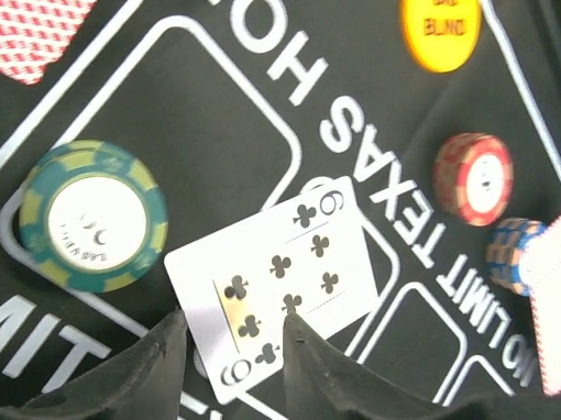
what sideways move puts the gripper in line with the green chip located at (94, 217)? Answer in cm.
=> Left: 3.8 centimeters.
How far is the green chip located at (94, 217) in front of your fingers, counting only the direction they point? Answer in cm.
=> ~0.6 centimeters.
